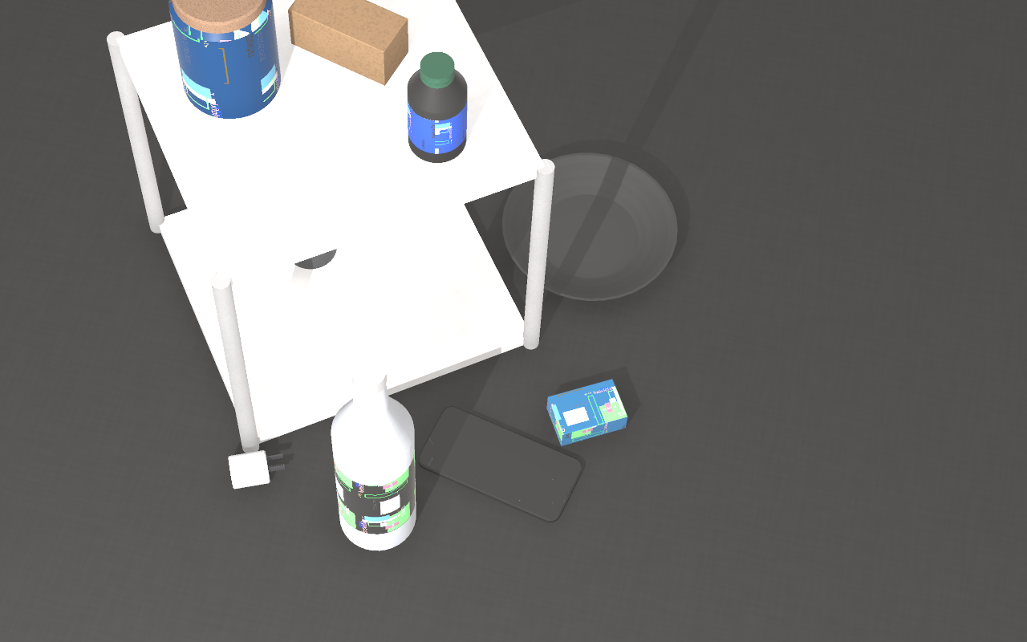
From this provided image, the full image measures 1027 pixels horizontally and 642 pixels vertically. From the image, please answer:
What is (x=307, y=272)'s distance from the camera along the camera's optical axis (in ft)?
6.897

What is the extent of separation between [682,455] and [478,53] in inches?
18.35

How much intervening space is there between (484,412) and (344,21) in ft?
1.474

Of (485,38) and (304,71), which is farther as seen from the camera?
(485,38)

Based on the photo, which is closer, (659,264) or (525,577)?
(525,577)

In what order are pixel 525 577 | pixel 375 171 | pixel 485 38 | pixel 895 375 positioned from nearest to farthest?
pixel 375 171 → pixel 525 577 → pixel 895 375 → pixel 485 38

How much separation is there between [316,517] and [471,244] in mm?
348

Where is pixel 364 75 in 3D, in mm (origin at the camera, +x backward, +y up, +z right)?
(-1844, 228, -138)

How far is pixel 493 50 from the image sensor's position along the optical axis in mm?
2274

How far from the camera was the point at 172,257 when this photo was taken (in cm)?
210.6

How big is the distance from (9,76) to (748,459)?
3.047 feet

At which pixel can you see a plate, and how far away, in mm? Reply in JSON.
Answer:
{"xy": [596, 227], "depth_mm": 2154}

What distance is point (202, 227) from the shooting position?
1.759 meters

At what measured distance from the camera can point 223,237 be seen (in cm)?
175.5

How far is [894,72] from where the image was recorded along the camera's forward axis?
2277mm

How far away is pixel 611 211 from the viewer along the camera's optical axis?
2165 mm

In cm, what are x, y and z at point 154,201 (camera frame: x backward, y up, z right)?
(-208.6, 12.5, -37.6)

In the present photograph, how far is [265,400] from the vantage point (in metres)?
2.025
